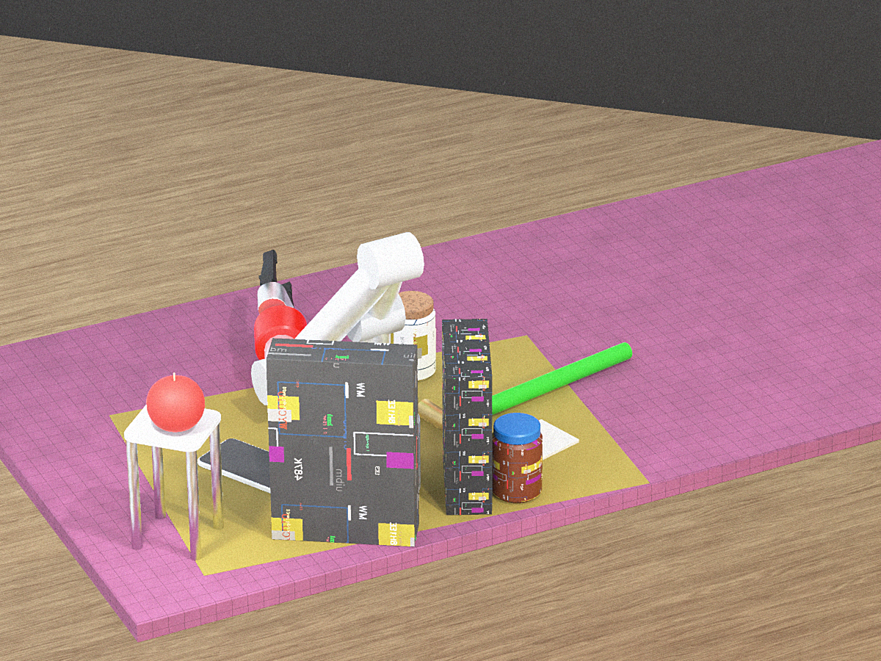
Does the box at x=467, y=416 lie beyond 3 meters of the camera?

Yes

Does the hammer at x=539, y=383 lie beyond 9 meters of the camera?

No

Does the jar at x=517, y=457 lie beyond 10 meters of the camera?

No

